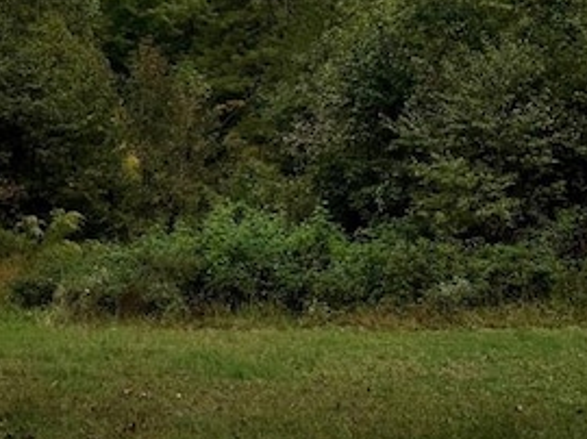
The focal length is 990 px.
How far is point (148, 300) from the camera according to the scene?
42.5 ft

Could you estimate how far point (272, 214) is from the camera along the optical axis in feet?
53.8

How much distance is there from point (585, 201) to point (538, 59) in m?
2.51

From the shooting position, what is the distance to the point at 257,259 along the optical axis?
1342 cm

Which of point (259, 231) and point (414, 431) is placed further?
point (259, 231)

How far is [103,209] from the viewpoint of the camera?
22912 millimetres

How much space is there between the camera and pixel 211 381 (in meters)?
8.32

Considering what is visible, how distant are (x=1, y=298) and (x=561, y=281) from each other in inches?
298

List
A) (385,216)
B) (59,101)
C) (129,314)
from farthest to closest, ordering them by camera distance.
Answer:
(59,101) → (385,216) → (129,314)

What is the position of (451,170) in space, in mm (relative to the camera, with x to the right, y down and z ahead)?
(2273, -723, 14483)

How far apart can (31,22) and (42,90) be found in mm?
7795

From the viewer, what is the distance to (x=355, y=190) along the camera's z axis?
655 inches

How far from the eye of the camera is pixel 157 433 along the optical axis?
22.0ft

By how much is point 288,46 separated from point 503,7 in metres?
15.9

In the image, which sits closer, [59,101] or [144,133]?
[59,101]

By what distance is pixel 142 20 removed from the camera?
124 feet

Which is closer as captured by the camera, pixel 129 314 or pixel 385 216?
pixel 129 314

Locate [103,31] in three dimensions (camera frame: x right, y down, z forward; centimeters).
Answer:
(-702, -692, 3575)

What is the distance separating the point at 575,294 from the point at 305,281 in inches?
133

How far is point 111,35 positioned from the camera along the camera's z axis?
36825 millimetres

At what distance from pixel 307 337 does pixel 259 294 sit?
2.53m

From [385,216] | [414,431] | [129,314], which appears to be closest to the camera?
[414,431]

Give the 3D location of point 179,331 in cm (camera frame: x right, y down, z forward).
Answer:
(-132, 127, 1149)
